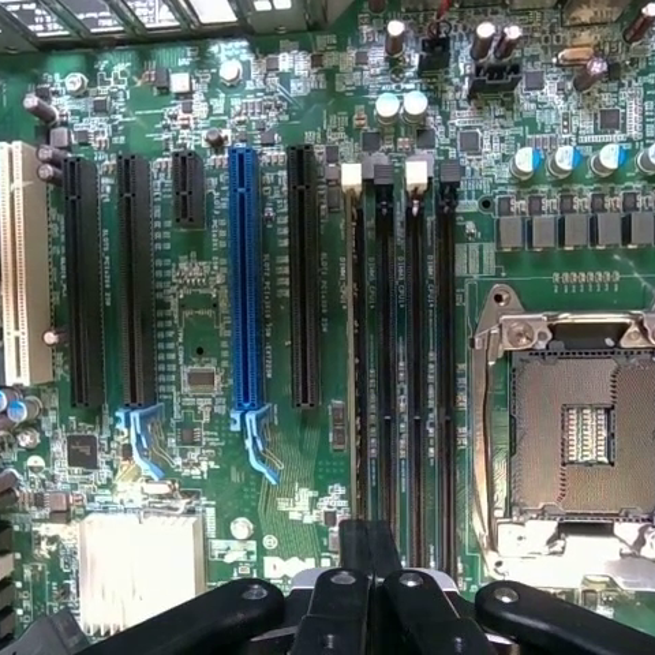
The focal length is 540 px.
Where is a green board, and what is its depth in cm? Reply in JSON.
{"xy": [199, 328], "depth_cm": 19.7}
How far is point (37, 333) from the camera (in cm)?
19.2
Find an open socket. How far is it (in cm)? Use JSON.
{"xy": [591, 429], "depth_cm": 18.2}
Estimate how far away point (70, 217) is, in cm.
18.9
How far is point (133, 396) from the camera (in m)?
0.190
